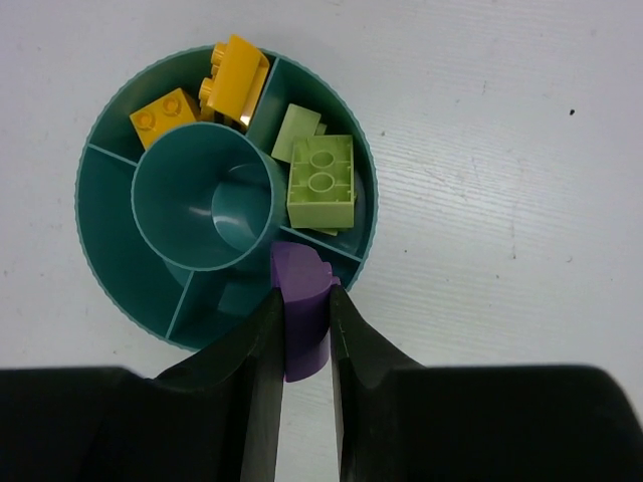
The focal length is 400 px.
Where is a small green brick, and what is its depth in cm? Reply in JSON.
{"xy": [323, 178], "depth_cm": 20.1}
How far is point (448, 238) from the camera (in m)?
0.274
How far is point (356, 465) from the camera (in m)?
0.072
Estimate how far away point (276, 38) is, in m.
0.279
